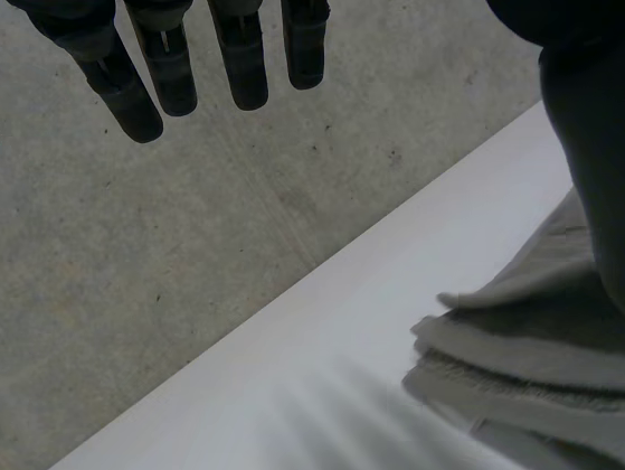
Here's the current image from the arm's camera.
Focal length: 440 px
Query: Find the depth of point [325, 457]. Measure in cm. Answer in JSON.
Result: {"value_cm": 28.2}
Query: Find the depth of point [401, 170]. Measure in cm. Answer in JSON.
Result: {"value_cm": 72.3}
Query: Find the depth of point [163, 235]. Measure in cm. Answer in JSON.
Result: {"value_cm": 60.0}
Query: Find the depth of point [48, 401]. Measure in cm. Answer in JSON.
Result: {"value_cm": 55.6}
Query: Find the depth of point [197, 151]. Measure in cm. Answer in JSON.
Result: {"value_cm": 61.2}
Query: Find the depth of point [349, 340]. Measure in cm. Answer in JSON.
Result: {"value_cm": 40.5}
